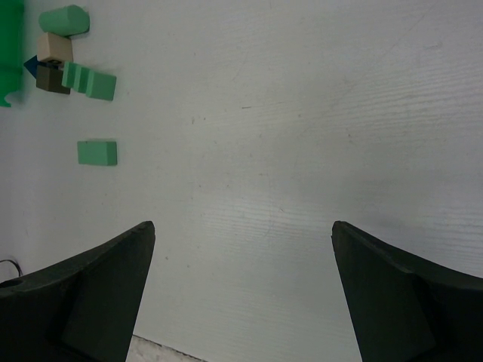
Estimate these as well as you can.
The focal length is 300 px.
how wide would u say the flat block at 97,152 is
Give it in millimetres. Just the number.

30

Depth reading at the ridged block at 89,81 in millimetres? Just the number.

331

